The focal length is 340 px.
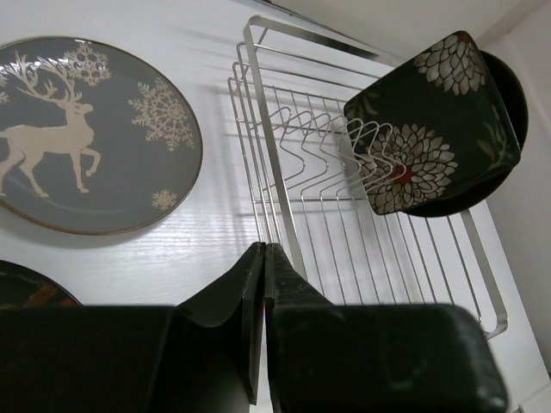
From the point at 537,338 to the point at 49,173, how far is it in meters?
0.909

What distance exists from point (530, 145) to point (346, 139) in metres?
0.468

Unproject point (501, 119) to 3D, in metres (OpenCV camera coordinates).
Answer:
(0.254, -0.105, 0.378)

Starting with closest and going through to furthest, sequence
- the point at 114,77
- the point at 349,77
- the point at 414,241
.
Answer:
1. the point at 114,77
2. the point at 414,241
3. the point at 349,77

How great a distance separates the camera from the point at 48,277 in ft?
0.923

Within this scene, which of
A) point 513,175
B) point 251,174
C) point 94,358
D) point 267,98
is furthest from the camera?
point 513,175

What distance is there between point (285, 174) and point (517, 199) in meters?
0.592

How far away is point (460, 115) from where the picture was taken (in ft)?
1.366

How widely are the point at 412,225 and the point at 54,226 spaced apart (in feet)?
1.651

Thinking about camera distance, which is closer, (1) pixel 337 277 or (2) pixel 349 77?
(1) pixel 337 277

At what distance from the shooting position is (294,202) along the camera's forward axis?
45.1 centimetres

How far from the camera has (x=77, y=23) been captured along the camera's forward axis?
1.206 ft

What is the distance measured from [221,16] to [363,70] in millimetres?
296

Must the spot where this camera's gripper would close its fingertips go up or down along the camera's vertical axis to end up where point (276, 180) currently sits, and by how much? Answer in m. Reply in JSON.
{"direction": "up", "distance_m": 0.047}

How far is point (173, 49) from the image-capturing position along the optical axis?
0.425 metres

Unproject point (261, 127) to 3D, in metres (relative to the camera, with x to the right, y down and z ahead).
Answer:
(-0.023, -0.115, 0.462)

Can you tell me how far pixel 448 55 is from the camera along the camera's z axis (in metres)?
0.420

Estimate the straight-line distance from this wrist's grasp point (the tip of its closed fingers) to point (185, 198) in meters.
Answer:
0.220

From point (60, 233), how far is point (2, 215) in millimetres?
45

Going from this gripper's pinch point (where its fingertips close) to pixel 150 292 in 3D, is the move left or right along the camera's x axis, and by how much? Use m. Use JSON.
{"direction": "left", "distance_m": 0.116}

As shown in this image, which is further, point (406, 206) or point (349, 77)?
point (349, 77)

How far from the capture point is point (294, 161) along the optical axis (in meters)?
0.474

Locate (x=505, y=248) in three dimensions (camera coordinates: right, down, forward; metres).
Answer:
(0.517, 0.084, 0.756)

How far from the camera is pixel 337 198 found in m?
0.492

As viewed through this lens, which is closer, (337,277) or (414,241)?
(337,277)

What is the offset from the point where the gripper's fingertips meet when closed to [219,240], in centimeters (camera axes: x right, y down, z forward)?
(-6.0, 1.6, 22.6)

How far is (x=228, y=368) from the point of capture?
0.062 m
